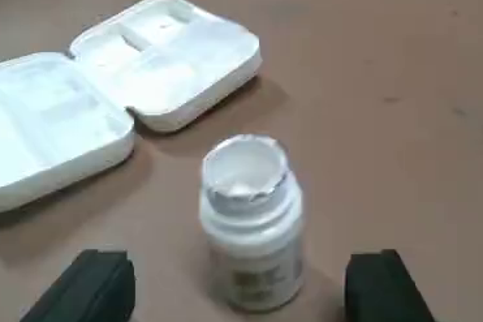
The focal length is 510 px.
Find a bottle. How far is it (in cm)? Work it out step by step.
Pixel: (250, 192)
Edge pixels: (201, 223), (303, 223)
Size in pixels = 303 - 201 = 102 px
True size ~ 3.1 cm
Depth = focal length * true size / size in pixels = 510 * 3.1 / 102 = 15.5 cm
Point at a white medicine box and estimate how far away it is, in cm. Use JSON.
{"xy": [25, 127], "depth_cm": 24.1}
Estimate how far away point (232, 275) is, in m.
0.159
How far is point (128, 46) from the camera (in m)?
0.296
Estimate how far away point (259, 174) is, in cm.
15.1
